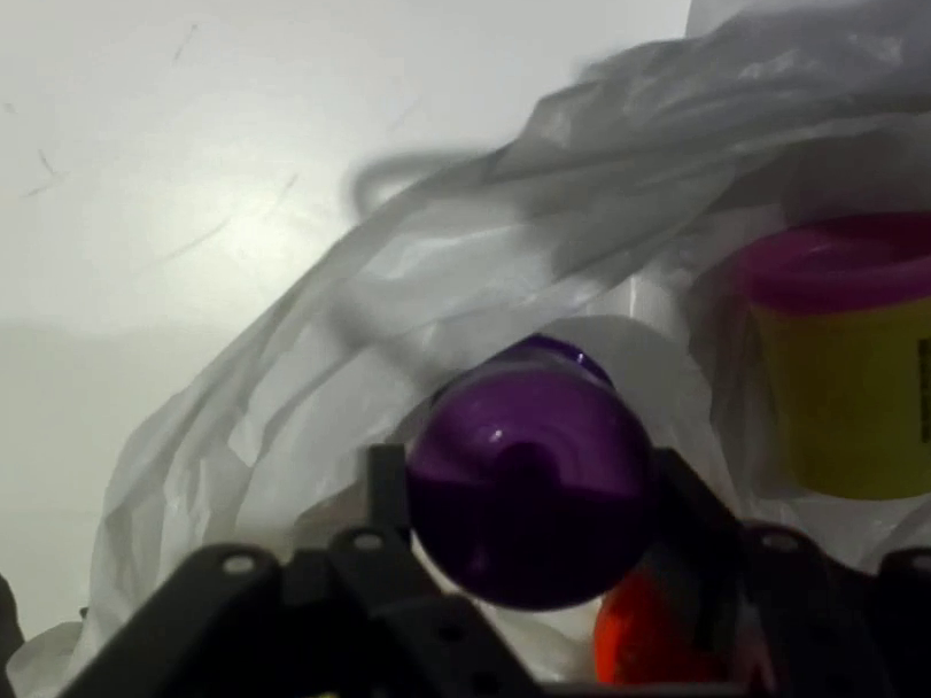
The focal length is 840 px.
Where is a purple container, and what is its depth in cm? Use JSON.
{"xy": [522, 425], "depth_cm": 15.4}
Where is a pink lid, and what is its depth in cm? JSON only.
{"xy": [867, 282], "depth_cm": 17.0}
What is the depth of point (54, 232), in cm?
23.9
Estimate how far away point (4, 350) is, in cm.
24.8
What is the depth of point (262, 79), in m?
0.22
